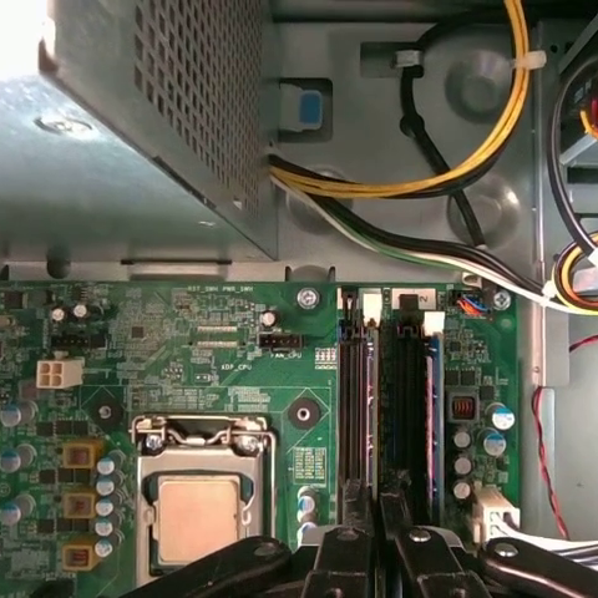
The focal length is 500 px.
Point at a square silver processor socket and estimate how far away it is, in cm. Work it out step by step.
Position in the image: (198, 505)
Edge pixels: (156, 520), (239, 520)
Apparent size = 239 − 156 = 83 px
True size ≈ 3.0 cm
Depth = focal length × true size ÷ apparent size = 500 × 3.0 ÷ 83 = 18.1 cm
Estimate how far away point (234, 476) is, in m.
0.180
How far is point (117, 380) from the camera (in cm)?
18.5
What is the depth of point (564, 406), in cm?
19.7
